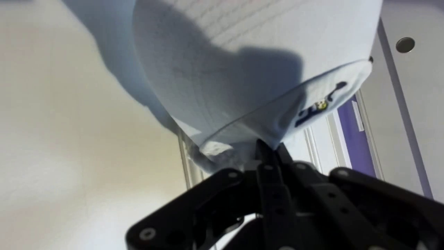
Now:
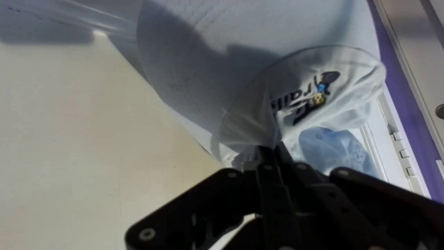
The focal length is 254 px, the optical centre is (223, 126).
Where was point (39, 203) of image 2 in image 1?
out of view
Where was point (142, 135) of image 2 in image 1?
out of view
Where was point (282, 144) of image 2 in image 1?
on the gripper
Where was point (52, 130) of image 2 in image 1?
out of view
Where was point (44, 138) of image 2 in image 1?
out of view
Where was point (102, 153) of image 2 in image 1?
out of view
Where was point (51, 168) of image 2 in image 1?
out of view
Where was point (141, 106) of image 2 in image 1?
out of view
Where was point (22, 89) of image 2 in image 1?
out of view
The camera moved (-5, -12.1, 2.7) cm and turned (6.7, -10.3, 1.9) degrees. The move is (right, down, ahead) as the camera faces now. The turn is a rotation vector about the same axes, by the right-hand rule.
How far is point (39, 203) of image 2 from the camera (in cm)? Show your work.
Match in image 1: out of view, so can't triangulate
Depth by eye ≈ 16.0 cm
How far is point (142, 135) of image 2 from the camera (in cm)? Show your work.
Match in image 1: out of view, so can't triangulate
Depth by eye ≈ 21.5 cm
